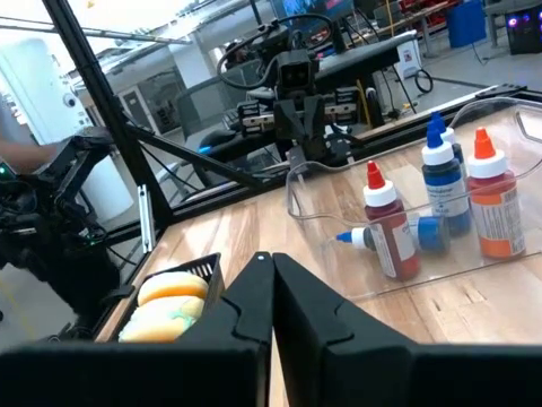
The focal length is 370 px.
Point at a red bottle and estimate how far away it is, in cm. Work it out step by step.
Pixel: (396, 250)
Edge pixels: (370, 161), (405, 279)
Size in pixels = √((405 − 370)² + (279 − 161)²) = 123 px
Actual size ≈ 12.3 cm
Depth = focal length × actual size / size in pixels = 370 × 12.3 / 123 = 37.0 cm
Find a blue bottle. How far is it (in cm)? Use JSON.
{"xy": [442, 174], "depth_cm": 36.8}
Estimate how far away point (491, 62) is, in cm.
420.8
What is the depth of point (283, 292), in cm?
8.4
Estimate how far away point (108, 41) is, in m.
4.548
